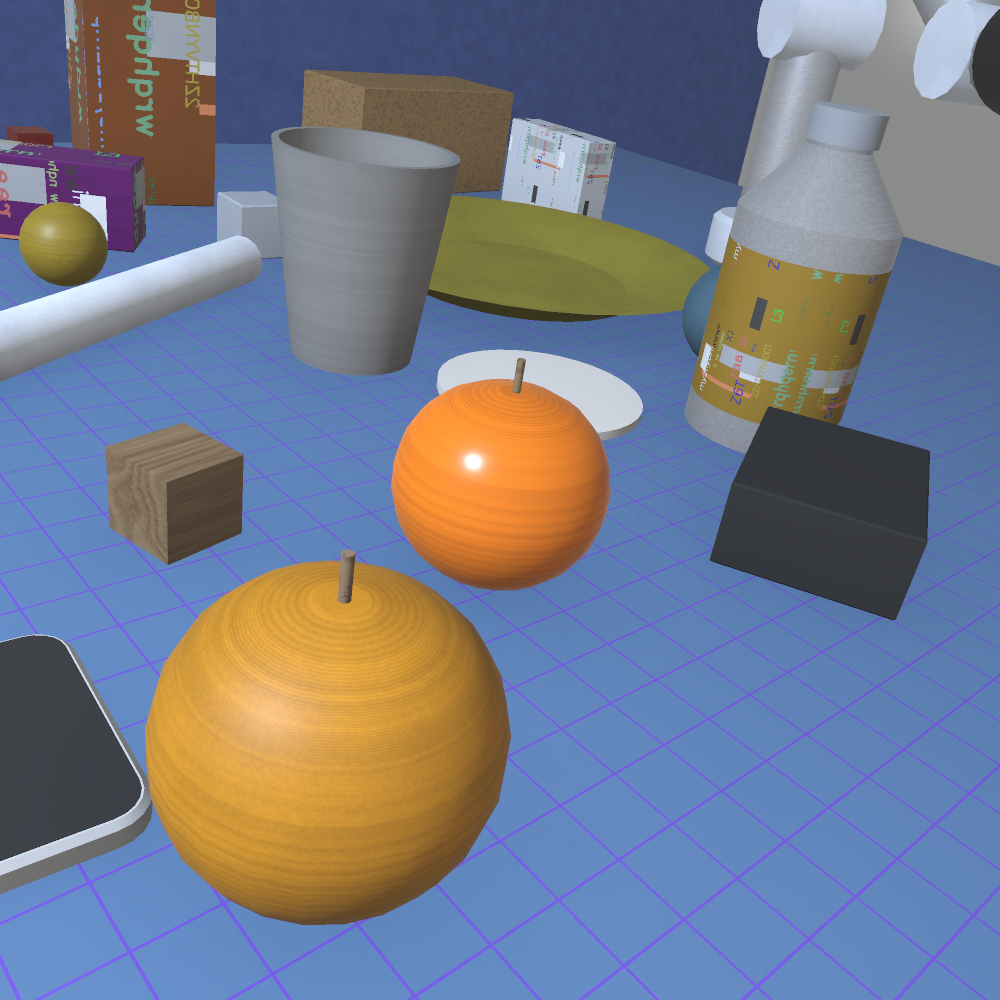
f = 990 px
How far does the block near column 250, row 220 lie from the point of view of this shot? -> 22.1 inches
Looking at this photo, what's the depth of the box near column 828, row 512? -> 12.7 inches
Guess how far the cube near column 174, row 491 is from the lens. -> 11.3 inches
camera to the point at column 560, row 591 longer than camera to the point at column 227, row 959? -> yes
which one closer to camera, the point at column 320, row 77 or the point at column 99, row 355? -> the point at column 99, row 355
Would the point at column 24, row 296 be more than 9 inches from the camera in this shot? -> yes
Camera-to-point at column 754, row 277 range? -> 16.0 inches
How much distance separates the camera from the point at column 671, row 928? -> 8.2 inches
